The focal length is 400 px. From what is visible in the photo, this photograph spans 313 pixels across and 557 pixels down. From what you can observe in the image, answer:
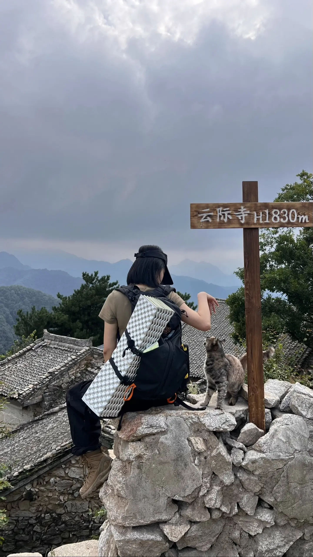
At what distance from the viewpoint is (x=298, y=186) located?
599 inches

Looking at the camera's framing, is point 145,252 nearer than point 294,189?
Yes

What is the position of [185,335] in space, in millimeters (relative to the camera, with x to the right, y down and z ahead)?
(1709, 3310, 23062)

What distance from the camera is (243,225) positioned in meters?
3.75

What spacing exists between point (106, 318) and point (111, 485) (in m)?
1.47

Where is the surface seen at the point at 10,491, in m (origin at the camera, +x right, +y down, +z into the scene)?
(-3.33, 4.86, 9.08)

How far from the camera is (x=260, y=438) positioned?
12.0 ft

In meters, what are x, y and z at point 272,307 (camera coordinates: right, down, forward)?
(4.20, 1.07, 14.45)

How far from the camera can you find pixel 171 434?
11.2ft

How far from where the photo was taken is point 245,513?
3.58m

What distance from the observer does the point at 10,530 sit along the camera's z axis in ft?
30.4

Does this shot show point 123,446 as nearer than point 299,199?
Yes

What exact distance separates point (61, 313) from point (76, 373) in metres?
11.8

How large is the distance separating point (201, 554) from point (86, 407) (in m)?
1.67

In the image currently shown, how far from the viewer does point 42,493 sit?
923 centimetres

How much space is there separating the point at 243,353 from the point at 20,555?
14892mm

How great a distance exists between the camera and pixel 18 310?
2742 cm

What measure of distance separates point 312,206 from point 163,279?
62.9 inches

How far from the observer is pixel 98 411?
3043 mm

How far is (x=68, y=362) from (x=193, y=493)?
488 inches
